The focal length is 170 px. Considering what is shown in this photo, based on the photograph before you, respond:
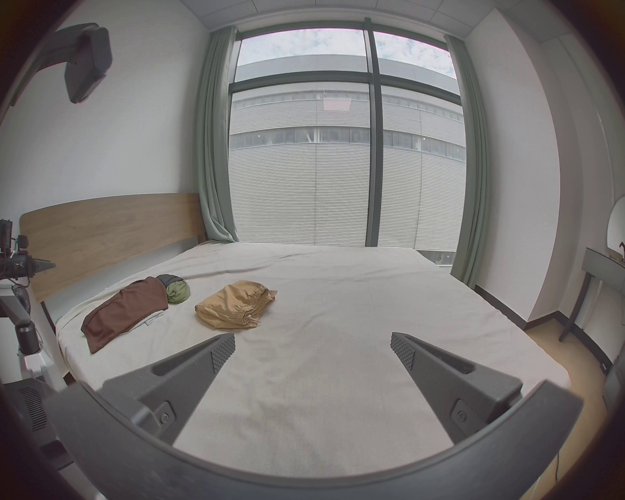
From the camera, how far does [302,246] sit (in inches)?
55.20

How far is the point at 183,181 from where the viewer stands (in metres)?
1.203

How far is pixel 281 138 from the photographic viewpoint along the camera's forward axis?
1.344 metres

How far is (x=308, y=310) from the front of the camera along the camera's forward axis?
57.5cm

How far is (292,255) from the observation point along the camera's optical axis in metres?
1.172

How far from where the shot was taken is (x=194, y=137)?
122.2 cm

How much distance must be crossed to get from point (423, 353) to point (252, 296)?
1.852ft

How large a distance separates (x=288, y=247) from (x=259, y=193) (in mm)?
587

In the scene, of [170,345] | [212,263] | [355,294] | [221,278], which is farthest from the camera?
[212,263]

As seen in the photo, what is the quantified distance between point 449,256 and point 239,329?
6.035ft

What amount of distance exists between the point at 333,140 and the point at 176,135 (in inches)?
54.67

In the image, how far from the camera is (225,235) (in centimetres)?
144.9

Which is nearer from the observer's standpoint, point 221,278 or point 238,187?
point 221,278

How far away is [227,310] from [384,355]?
47.3cm

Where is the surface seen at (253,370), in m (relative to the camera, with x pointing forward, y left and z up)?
(0.335, 0.138, -0.283)

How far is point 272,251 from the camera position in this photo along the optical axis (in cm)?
124.6

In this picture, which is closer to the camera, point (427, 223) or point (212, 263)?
point (212, 263)

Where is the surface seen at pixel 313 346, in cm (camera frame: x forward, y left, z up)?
(41.6, -0.5, -25.6)

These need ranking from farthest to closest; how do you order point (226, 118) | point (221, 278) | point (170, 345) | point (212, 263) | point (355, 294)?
point (226, 118)
point (212, 263)
point (221, 278)
point (355, 294)
point (170, 345)

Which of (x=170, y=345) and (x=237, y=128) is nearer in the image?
(x=170, y=345)

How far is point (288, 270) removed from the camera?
0.916m

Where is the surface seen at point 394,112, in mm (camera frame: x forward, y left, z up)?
(1159, -743, 1242)

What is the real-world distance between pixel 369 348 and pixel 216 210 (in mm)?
1560
